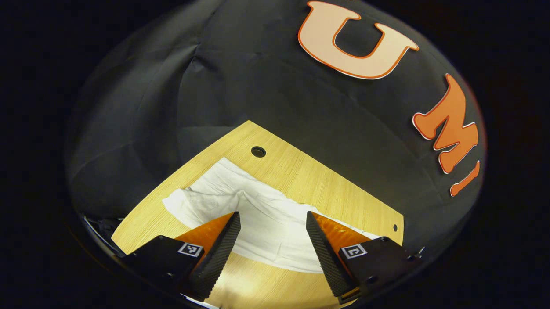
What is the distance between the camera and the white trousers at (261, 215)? 13.0 inches
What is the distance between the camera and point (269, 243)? 10.9 inches
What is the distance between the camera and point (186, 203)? 10.7 inches
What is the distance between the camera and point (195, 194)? 11.8 inches
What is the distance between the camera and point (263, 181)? 16.7 inches
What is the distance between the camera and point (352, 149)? 17.7 inches
